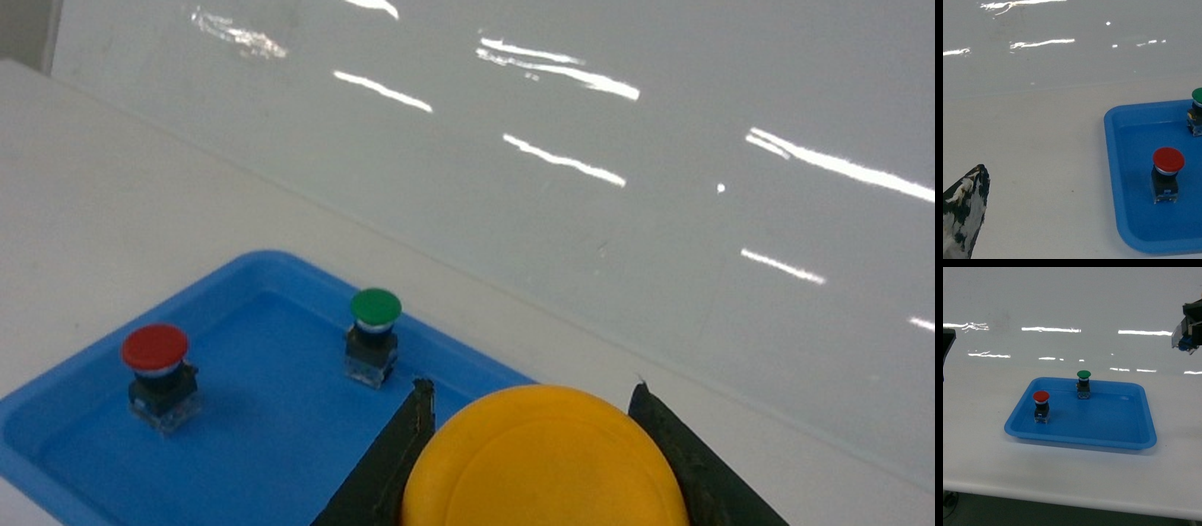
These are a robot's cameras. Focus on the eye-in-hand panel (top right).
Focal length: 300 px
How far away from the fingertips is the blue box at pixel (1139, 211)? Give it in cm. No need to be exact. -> 32 cm from the fingertips.
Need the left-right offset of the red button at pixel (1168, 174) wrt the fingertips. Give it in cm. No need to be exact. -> I'd say 9 cm right.
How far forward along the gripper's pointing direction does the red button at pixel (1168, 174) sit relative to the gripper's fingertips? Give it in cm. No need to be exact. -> I'd say 19 cm.
